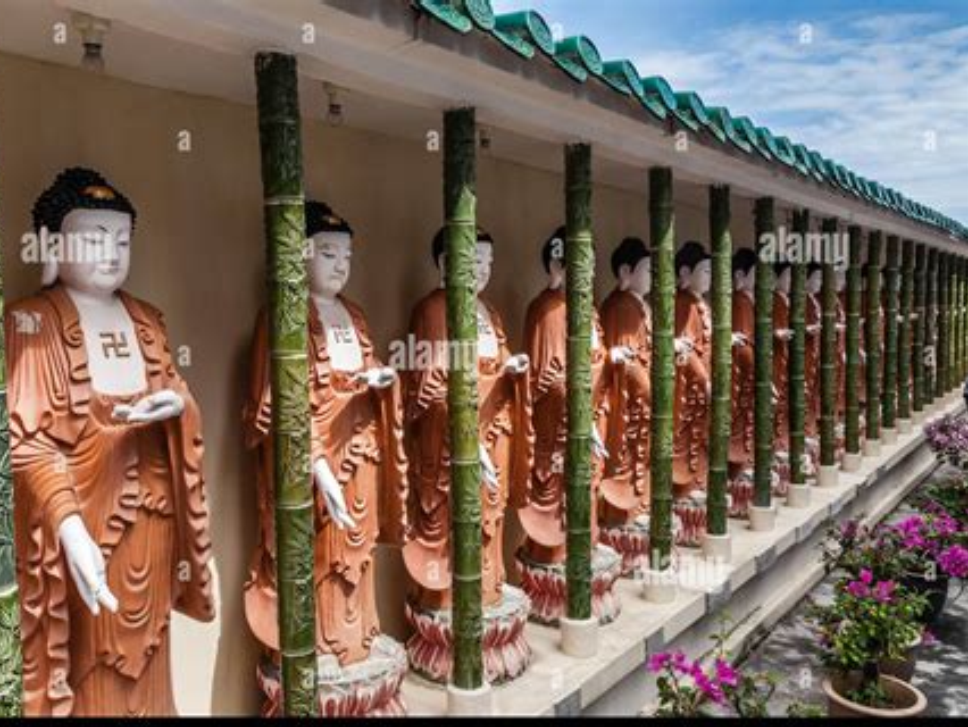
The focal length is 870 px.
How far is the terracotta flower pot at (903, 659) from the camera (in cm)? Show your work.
Opposite edges: (919, 636), (905, 680)
Real size ≈ 32.5 cm
Size in the image = √((919 - 905)² + (680 - 636)²) = 46 px
Depth = focal length × real size / size in the image = 870 × 32.5 / 46 = 614.7 cm
